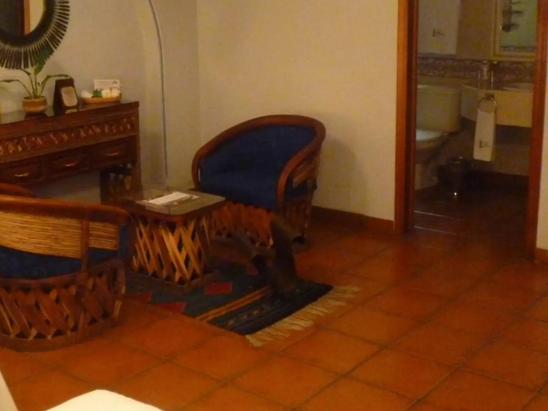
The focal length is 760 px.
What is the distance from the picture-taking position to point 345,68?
504cm

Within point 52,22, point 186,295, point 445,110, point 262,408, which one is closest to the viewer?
point 262,408

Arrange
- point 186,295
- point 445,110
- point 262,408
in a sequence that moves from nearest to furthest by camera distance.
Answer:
point 262,408 < point 186,295 < point 445,110

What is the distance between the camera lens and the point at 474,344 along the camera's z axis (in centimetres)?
351

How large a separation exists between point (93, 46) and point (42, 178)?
1.12 meters

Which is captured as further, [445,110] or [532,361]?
[445,110]

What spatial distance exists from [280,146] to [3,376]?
2403 millimetres

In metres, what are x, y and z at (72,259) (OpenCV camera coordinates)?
(-0.88, 0.23, 3.34)

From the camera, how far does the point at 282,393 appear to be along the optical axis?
3097mm

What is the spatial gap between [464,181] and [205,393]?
3.55m

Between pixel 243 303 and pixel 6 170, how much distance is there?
1.53m

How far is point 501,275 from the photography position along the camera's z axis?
434 cm

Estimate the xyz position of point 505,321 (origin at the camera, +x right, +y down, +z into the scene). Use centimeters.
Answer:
(111, 55, 374)

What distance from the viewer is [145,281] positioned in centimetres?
422

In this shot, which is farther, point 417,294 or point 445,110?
point 445,110

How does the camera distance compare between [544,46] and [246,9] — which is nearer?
[544,46]

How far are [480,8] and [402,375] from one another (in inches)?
142

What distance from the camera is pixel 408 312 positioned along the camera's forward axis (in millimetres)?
3860

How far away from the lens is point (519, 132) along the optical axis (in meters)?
5.96

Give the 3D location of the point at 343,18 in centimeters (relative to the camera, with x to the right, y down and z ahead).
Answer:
(46, -124, 498)

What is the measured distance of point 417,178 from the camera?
5.99 metres

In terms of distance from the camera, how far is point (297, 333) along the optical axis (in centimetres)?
362

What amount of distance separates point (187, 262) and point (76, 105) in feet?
4.43
